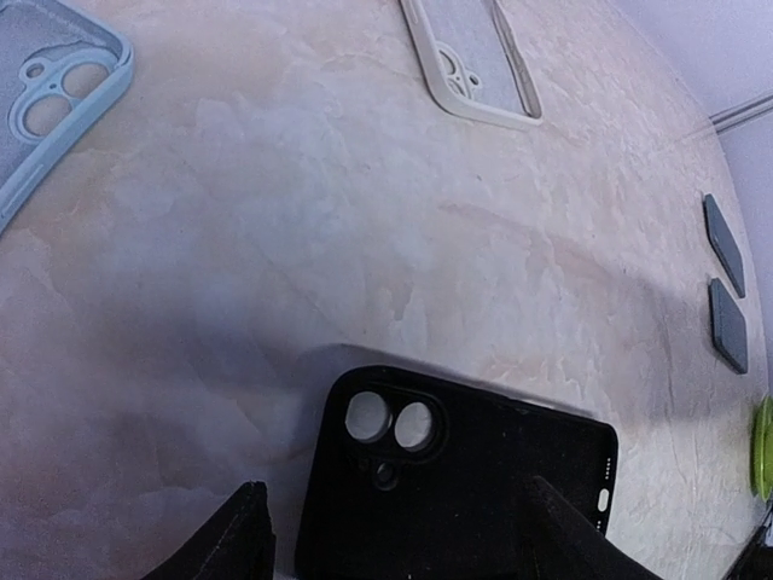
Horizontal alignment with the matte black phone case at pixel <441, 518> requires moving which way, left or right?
right
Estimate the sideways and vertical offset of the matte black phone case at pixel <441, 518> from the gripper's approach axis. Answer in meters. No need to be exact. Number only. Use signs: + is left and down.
-0.02, 0.04
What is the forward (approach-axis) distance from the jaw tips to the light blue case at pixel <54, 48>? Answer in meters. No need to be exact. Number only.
0.05
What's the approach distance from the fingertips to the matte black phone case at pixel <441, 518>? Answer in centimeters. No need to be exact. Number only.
2
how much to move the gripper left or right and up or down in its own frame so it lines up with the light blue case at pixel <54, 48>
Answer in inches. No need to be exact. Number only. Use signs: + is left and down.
4, -5
